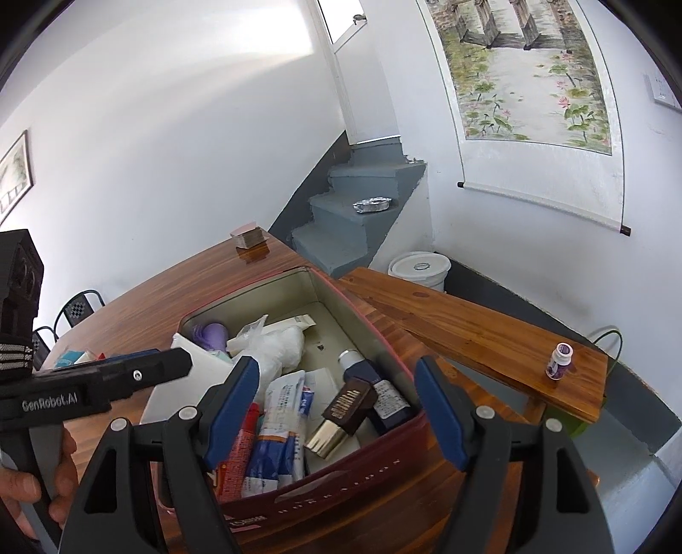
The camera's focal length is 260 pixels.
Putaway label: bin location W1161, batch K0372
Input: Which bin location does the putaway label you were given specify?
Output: W1161
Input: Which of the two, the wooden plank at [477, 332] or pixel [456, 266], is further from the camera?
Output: Pixel [456, 266].
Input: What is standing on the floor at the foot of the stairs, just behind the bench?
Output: A white lidded bucket
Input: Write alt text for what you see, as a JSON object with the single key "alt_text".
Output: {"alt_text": "A robot gripper with blue pads in front of an open box of assorted items on a wooden table, with a bench and grey stairs behind."}
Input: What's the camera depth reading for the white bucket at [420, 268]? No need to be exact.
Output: ~1.2 m.
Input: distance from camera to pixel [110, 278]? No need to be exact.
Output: ~1.5 m.
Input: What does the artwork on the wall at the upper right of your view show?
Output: It shows pink flowers and green leaves along a pale path, with a grey structure at the top.
